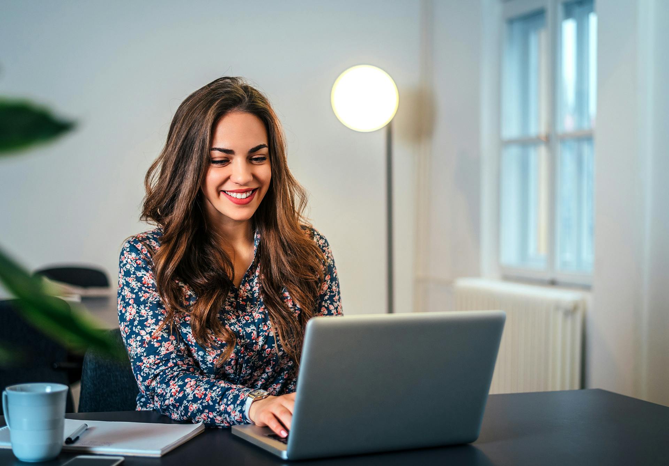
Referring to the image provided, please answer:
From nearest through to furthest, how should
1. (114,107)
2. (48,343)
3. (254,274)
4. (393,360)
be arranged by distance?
(393,360) → (254,274) → (48,343) → (114,107)

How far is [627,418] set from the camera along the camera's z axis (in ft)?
3.96

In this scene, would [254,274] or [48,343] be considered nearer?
[254,274]

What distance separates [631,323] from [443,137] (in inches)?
67.1

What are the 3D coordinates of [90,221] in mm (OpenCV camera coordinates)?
(-1302, -60, 3326)

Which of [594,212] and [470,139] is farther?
[470,139]

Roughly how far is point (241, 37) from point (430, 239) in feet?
5.56

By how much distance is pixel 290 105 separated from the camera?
376cm

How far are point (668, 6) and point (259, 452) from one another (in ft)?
7.74

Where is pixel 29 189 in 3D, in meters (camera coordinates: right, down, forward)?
(-1.56, -0.22, 3.19)

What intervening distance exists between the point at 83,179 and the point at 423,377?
9.24 ft

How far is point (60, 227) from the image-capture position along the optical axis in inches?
128

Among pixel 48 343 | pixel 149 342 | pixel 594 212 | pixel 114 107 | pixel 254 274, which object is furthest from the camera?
pixel 114 107

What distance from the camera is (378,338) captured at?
0.91 meters

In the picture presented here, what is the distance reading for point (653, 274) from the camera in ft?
8.10

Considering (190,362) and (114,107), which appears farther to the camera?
(114,107)

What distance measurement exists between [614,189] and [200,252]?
181cm

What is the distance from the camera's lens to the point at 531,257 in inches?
132

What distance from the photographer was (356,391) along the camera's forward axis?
0.93 m

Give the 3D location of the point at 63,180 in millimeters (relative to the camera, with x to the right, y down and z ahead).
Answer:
(-1419, -275, 3268)

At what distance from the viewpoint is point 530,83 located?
11.0 feet

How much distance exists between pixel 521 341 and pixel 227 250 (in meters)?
1.82

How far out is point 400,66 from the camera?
13.1ft
